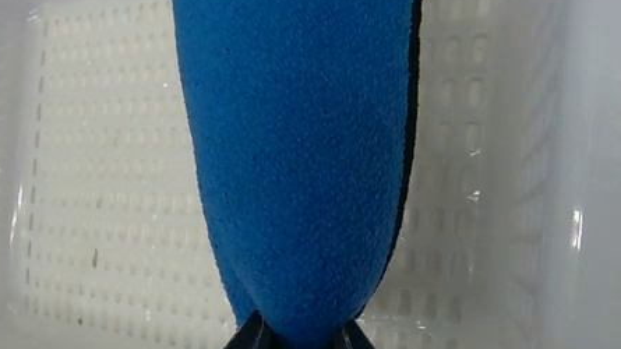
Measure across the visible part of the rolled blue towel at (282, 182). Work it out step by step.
Physical size ≈ 5.3 cm
Edge pixels: (198, 182), (408, 182)
Size in pixels = 408 - 198 = 210 px
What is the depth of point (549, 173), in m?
0.15
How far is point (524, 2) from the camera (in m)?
0.18
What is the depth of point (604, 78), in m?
0.14
